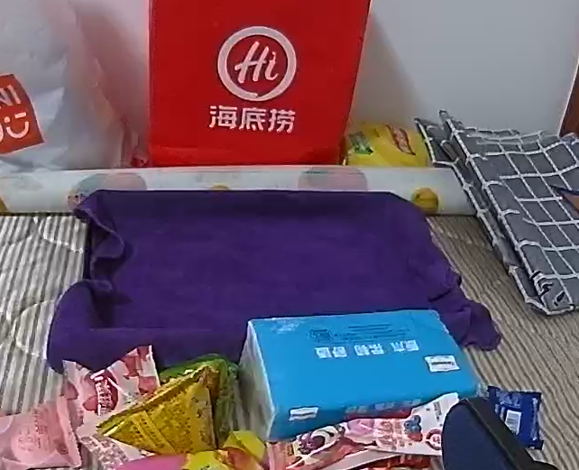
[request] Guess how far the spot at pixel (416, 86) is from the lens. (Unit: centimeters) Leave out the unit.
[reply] 76.4
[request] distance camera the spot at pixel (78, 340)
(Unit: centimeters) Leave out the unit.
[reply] 37.8
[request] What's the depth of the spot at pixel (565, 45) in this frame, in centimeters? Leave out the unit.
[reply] 77.8
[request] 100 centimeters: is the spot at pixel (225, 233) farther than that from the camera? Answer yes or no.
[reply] No
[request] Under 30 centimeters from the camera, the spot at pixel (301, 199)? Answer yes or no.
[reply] No
